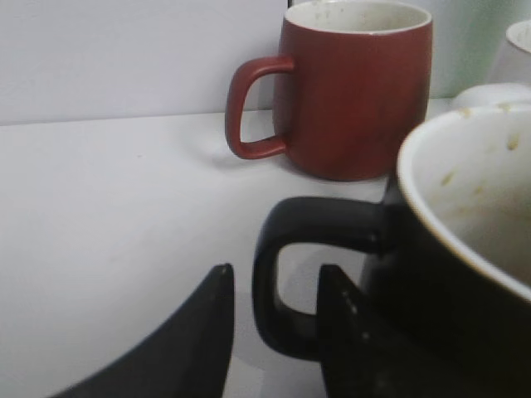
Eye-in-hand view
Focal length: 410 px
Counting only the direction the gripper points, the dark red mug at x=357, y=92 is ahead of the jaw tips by 10.5 centimeters.
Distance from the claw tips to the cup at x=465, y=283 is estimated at 6.1 centimeters.
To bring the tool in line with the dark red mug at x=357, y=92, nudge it right.
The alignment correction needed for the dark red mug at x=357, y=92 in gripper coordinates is 4.2 centimeters right and 4.6 centimeters up.
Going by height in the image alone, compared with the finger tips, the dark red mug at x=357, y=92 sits higher.
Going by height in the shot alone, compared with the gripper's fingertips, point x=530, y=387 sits lower.
